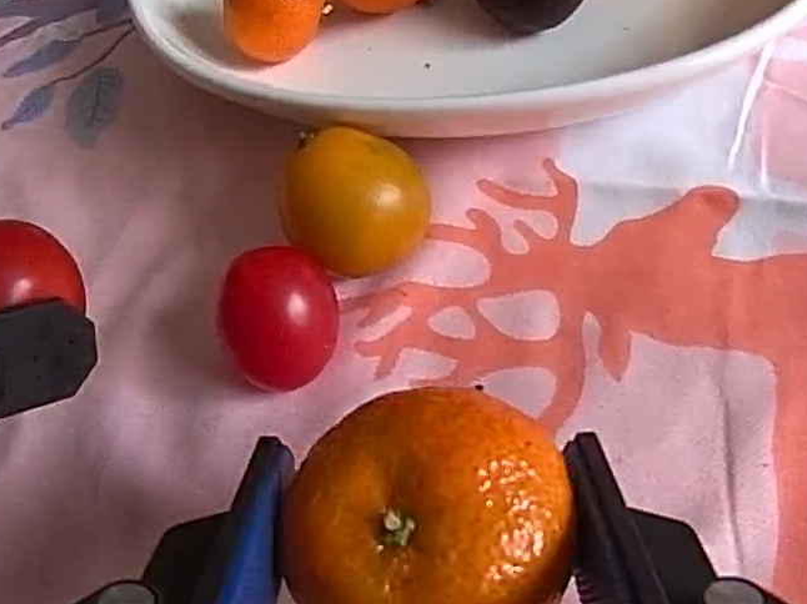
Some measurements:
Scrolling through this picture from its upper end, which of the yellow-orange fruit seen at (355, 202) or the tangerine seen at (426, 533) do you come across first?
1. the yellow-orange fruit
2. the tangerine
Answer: 1
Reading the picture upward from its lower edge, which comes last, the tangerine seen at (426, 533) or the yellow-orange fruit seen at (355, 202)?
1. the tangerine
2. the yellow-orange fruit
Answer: 2
